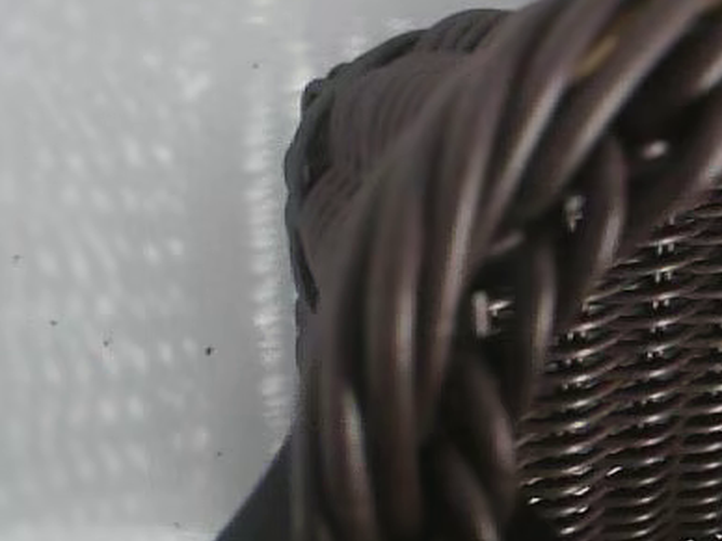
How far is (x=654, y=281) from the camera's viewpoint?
0.19 meters

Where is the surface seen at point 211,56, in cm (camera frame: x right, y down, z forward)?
(-2.5, -3.6, 16.2)

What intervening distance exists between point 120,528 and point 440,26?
4.50 inches

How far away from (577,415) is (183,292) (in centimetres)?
8.1

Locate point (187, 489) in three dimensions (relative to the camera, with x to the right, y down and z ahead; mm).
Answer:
(-35, 44, 195)

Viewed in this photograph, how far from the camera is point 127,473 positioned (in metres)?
0.19

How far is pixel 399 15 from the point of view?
0.17m

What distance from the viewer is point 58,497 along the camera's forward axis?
0.18m

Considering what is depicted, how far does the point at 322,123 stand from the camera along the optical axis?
0.545 feet

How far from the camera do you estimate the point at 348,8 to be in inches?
6.63

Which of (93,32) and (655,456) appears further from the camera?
(655,456)

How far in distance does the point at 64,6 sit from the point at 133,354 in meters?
0.06

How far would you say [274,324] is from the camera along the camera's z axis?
18.8 centimetres

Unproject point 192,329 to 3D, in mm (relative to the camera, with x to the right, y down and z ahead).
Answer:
(-31, 11, 181)

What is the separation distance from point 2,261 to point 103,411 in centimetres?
3.5

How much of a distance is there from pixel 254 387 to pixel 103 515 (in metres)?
0.04

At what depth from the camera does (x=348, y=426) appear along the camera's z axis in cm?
6.6

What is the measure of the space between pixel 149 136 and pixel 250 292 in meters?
0.04

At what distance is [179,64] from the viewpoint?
0.16 metres
